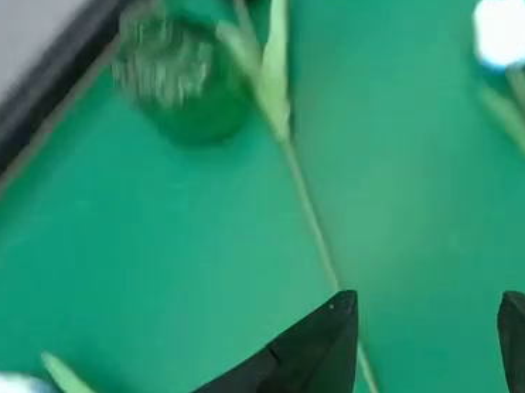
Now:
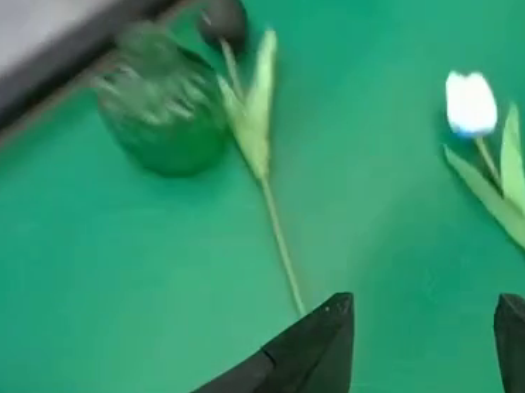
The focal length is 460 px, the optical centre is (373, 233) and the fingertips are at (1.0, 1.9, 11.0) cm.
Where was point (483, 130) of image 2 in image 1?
[515, 63]
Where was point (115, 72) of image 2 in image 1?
[128, 54]
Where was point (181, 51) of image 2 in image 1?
[183, 24]
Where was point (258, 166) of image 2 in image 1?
[278, 128]
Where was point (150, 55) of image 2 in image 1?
[145, 42]
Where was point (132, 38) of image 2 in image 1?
[126, 27]
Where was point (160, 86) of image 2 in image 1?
[169, 66]
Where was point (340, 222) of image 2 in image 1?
[366, 178]
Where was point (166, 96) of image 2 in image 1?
[178, 73]
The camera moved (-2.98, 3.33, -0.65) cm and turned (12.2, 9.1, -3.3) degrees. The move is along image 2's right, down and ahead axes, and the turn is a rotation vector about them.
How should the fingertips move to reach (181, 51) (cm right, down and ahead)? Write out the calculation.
Match in image 1: (183, 24)
Lens distortion: small
Without the rotation = (183, 24) rotated by (-12.2, -9.1, 3.3) degrees = (119, 110)
Shift in x = 119 − 181 = -62 px
Pixels from centre = 119 − 373 = -254 px
Depth = (focal length × move right − pixels from centre × move ahead) ÷ shift = (460 × (-2.98) − (-254) × (-0.65)) ÷ (-62) = (-1370.8 − 165.1) ÷ (-62) = -1535.9 ÷ (-62) = 24.8 cm
Right of the camera ≈ -10.5 cm
Down from the camera ≈ -9.9 cm
Offset = (right, down, depth) − fingertips = (-10.5, -9.9, 24.8) − (1.0, 1.9, 11.0) = (-11.5, -11.8, 13.8) cm
Would closing now pinch that exact spot? no
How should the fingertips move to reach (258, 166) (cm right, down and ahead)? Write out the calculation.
Match in image 1: (278, 128)
Lens distortion: small
Without the rotation = (278, 128) rotated by (-12.2, -9.1, 3.3) degrees = (206, 218)
Shift in x = 206 − 258 = -52 px
Pixels from centre = 206 − 373 = -167 px
Depth = (focal length × move right − pixels from centre × move ahead) ÷ shift = (460 × (-2.98) − (-167) × (-0.65)) ÷ (-52) = (-1370.8 − 108.55) ÷ (-52) = -1479.35 ÷ (-52) = 28.4 cm
Right of the camera = (x − centre x) × depth ÷ focal length = (258 − 373) × 28.4 ÷ 460 = -7.1 cm
Down from the camera = (y − centre y) × depth ÷ focal length = (166 − 233) × 28.4 ÷ 460 = -4.1 cm
Offset = (right, down, depth) − fingertips = (-7.1, -4.1, 28.4) − (1.0, 1.9, 11.0) = (-8.1, -6.0, 17.4) cm
Would closing now pinch that exact spot? no
